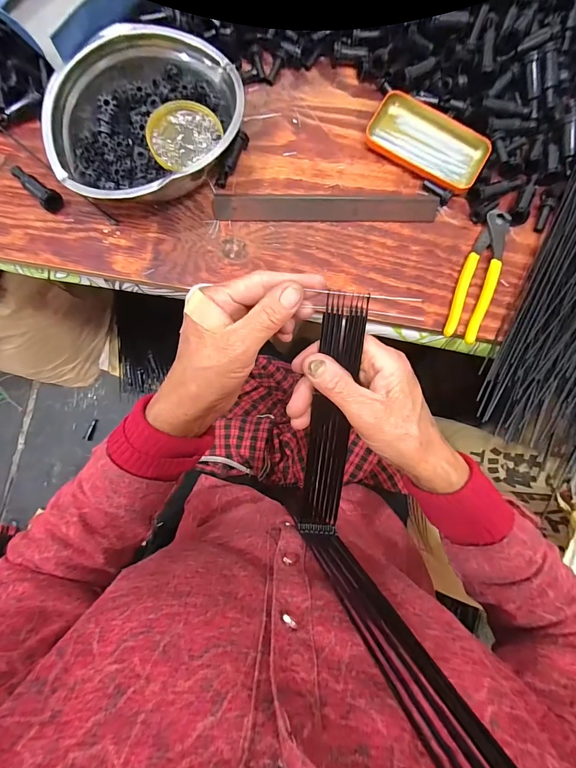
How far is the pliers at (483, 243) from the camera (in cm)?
42.9
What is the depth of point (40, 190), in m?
0.409
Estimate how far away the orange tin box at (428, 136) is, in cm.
44.2
